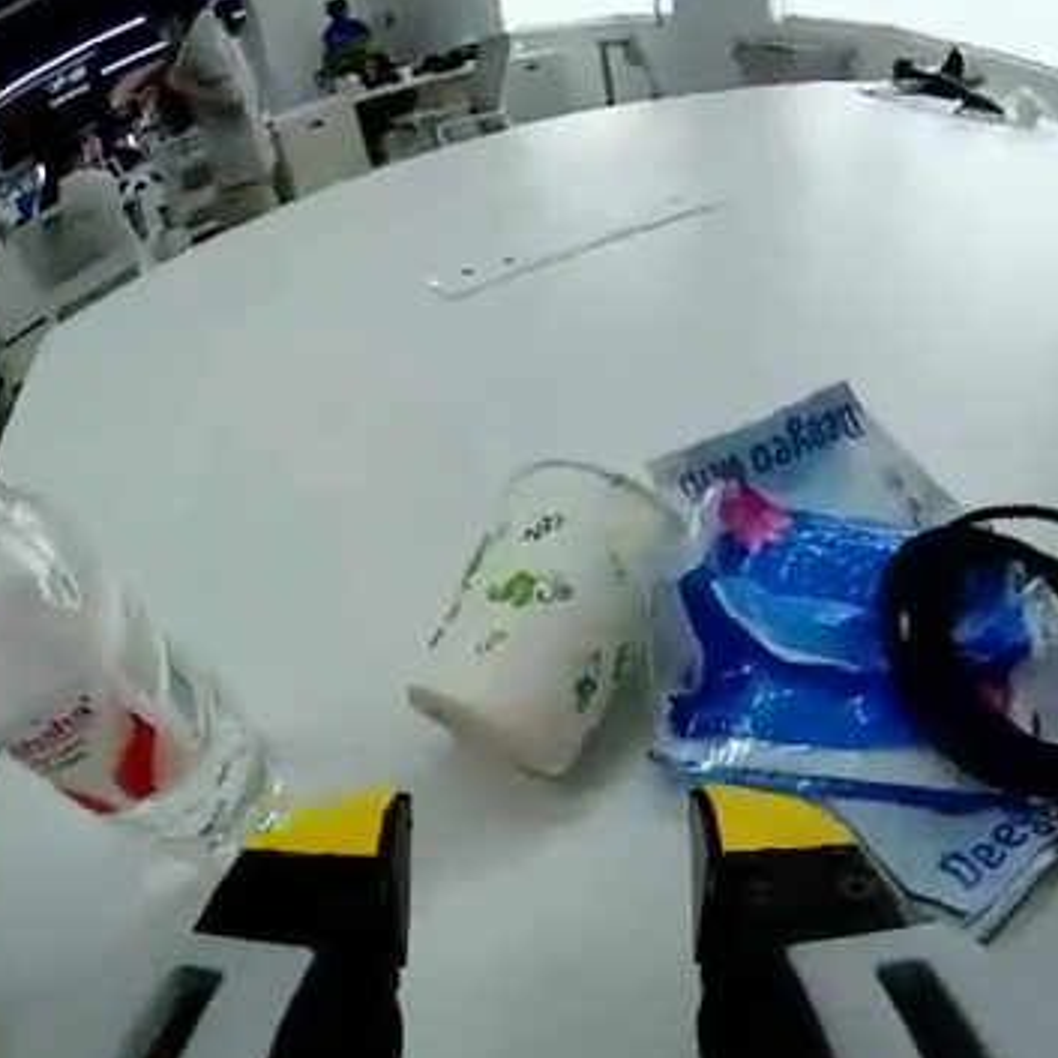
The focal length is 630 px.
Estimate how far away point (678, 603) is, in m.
0.181
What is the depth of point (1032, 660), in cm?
15.4
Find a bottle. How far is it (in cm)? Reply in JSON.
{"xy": [43, 648], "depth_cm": 10.0}
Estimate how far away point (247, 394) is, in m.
0.405
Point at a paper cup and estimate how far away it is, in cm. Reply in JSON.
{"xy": [529, 654], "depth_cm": 16.3}
